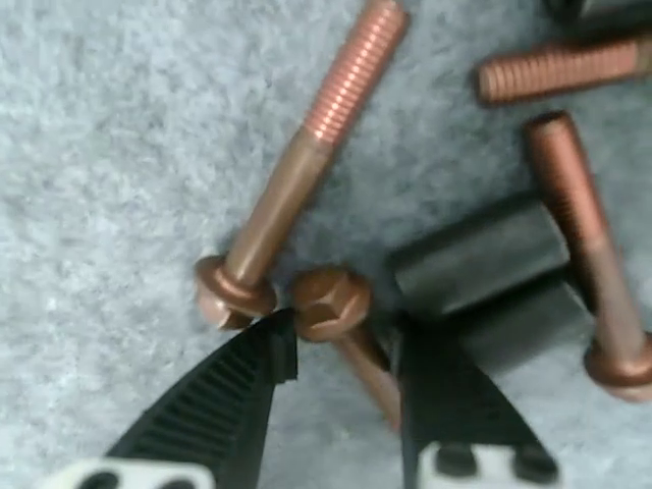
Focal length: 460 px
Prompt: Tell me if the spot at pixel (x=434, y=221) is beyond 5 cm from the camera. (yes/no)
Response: yes

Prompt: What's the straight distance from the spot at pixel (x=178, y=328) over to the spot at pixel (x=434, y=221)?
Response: 7.3 cm

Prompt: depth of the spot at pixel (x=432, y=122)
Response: 9.8 cm

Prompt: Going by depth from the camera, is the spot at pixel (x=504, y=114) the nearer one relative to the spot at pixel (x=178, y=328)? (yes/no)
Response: yes

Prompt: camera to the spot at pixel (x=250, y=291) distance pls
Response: 10.3 cm

